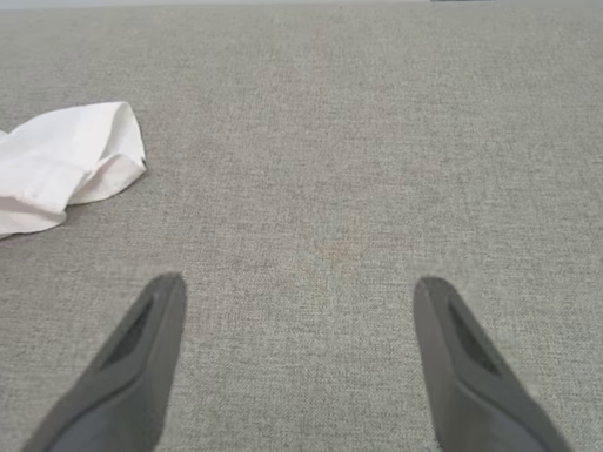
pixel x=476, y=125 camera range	283 mm
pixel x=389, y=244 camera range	231 mm
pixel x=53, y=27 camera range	388 mm
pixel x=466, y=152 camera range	269 mm
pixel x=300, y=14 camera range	391 mm
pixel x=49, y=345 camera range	207 mm
